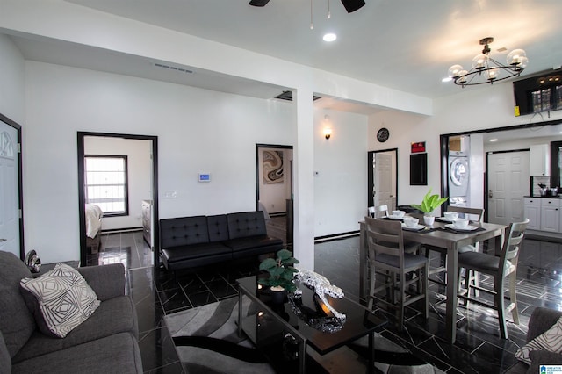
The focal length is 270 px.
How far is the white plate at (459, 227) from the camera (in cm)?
278.9
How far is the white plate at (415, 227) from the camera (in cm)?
282.2
